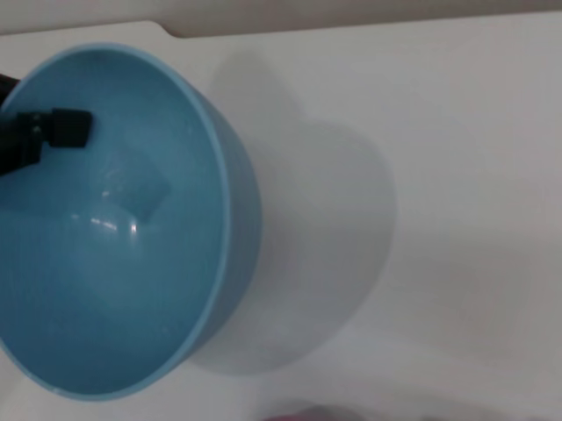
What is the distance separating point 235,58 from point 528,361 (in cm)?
29.6

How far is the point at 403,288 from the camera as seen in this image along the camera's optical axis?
10.49 inches

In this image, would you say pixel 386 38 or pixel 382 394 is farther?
pixel 386 38

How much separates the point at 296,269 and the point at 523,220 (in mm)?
119

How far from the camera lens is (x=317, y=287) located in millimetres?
287

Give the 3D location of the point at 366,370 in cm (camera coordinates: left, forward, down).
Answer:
(-3.8, 25.5, 7.6)

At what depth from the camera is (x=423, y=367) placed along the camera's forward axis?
0.245 meters

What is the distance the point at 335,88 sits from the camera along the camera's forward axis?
351mm

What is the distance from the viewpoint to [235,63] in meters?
0.410

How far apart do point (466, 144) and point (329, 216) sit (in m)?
0.084

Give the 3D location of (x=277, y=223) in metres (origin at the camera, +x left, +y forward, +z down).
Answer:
(0.005, 0.320, 0.007)

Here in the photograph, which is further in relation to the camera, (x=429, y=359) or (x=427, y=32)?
(x=427, y=32)

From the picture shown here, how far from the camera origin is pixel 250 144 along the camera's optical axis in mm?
361

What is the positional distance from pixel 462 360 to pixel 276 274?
110 mm

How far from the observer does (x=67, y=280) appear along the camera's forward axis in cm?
29.0

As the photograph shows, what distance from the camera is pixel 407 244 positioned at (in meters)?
0.276

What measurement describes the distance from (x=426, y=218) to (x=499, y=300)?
0.056 m

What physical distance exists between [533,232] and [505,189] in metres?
0.027

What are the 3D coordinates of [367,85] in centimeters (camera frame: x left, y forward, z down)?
(-5.1, 34.0, -8.1)

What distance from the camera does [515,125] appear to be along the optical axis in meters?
0.282
